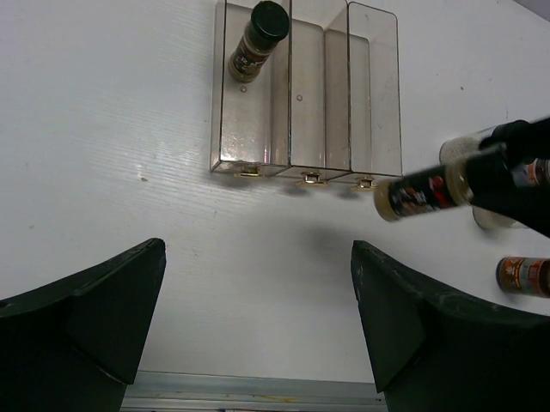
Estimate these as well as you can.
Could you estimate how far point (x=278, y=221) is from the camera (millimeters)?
It's 433 millimeters away.
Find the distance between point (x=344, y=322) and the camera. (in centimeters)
Its depth is about 45.3 centimeters.
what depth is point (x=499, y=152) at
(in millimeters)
It's about 218 millimeters away.
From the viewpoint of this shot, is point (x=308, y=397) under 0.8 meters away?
Yes
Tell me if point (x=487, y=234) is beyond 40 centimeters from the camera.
Yes
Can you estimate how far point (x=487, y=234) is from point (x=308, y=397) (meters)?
0.394 meters or so.
